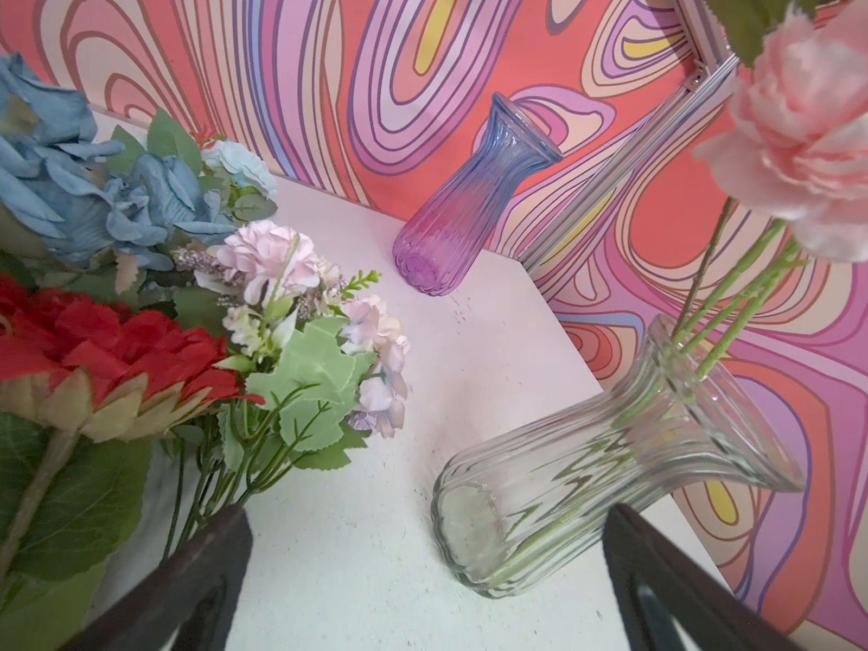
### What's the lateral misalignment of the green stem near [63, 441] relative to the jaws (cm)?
Left by 12.6 centimeters.

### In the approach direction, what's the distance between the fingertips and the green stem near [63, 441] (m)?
0.036 meters.

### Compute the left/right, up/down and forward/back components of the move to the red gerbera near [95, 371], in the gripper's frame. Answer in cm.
Left by 9.8 centimeters, up by 2.6 centimeters, forward by 3.0 centimeters.

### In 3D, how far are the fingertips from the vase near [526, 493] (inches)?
6.5 inches.

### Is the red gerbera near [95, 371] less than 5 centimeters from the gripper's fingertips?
No.

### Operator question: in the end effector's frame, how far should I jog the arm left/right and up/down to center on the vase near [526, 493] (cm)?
Right by 6.7 centimeters, down by 11.3 centimeters.

